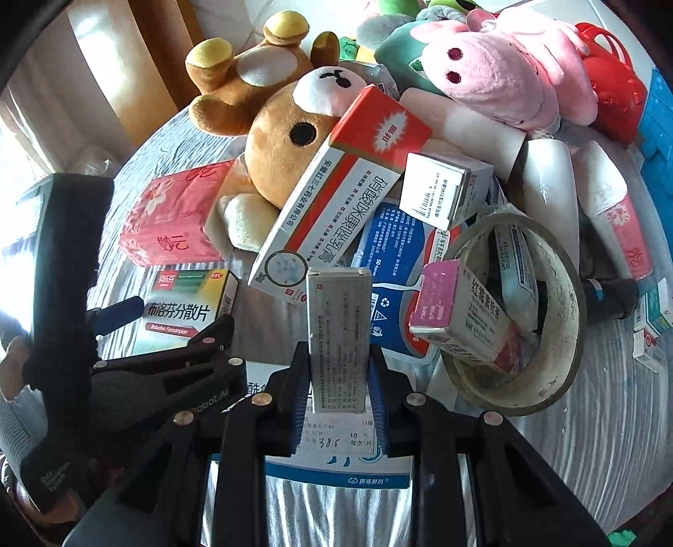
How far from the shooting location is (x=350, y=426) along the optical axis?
0.407 ft

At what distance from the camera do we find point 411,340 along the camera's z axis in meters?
0.127

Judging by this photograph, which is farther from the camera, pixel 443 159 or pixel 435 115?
pixel 435 115

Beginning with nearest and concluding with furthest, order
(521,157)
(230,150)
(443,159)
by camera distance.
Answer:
(443,159), (521,157), (230,150)

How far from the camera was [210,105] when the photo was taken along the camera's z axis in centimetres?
11.8

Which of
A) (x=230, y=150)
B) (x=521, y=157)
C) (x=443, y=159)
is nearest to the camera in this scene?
(x=443, y=159)

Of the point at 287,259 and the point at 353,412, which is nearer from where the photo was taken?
the point at 353,412

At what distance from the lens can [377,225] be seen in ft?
0.442

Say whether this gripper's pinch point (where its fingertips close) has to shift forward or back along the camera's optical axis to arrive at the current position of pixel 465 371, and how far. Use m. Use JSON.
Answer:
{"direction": "back", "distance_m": 0.020}

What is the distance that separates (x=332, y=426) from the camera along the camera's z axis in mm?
125

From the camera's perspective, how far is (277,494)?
0.121 meters

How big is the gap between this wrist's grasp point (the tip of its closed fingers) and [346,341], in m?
0.022

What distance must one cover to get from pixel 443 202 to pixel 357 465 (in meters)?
0.138

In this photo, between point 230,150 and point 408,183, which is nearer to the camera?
point 408,183

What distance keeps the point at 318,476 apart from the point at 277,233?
13.6 centimetres

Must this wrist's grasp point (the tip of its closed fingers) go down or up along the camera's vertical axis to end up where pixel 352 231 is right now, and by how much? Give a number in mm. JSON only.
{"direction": "up", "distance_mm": 65}

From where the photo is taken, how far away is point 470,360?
10.2cm

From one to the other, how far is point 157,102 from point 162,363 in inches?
33.28

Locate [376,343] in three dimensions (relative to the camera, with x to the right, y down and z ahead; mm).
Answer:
(19, 28, 120)

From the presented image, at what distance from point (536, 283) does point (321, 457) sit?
0.150 metres

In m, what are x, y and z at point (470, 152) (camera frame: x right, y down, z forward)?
(0.092, -0.090, 0.142)

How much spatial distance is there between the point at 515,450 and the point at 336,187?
0.431 ft

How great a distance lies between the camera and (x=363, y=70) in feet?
0.470

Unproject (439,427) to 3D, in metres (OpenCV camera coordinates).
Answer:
(0.030, 0.041, 0.062)

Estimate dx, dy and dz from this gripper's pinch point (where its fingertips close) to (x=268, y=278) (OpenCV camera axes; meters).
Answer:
(-0.041, -0.040, 0.022)

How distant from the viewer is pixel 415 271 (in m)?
0.127

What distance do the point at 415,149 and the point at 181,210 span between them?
169mm
